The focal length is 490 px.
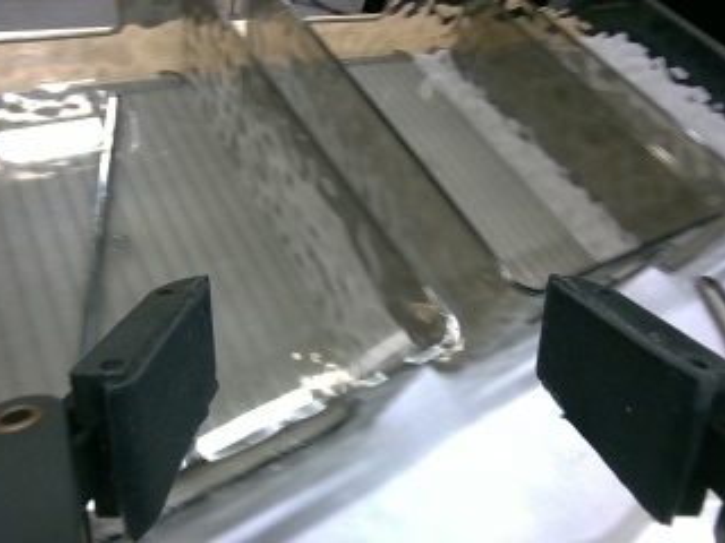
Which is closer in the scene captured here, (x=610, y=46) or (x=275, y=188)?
(x=275, y=188)

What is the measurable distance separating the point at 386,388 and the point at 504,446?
0.340 feet

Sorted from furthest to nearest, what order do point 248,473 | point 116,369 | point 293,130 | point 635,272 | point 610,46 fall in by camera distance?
point 610,46 → point 635,272 → point 293,130 → point 248,473 → point 116,369

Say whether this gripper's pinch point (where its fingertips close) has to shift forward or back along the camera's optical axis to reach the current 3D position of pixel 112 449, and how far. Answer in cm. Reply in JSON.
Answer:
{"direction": "back", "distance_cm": 5.0}

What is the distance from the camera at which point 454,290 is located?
0.692 ft

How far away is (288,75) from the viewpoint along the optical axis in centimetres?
28.3

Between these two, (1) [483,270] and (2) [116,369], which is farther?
(1) [483,270]

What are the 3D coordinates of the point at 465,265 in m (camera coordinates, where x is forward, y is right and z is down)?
(0.201, 0.041, -0.002)

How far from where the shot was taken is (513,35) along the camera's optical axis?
0.327 m

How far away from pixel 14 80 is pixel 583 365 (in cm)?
32.3

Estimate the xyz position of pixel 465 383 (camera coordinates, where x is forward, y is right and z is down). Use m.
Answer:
(0.242, 0.050, 0.055)

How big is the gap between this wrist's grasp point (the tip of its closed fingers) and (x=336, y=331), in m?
0.121

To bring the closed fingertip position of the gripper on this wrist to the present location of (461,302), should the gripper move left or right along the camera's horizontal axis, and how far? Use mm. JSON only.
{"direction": "right", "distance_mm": 37}

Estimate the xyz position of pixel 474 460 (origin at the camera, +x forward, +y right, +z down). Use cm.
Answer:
(22.0, 5.0, 8.4)

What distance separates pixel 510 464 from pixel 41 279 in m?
0.225

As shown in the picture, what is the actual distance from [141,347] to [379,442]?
16.0 cm

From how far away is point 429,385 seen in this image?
235 millimetres

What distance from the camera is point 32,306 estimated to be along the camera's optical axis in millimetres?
201

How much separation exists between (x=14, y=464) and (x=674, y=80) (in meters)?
0.519

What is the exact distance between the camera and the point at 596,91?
13.02 inches

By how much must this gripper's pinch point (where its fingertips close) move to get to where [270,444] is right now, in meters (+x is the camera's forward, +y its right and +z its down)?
(0.017, -0.029, 0.039)

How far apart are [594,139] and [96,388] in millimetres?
309

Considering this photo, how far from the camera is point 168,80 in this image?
0.310 m

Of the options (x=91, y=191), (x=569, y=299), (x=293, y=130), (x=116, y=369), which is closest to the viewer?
(x=116, y=369)

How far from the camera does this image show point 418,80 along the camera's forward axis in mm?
393

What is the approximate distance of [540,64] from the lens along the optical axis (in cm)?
31.7

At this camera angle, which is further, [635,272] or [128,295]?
[635,272]
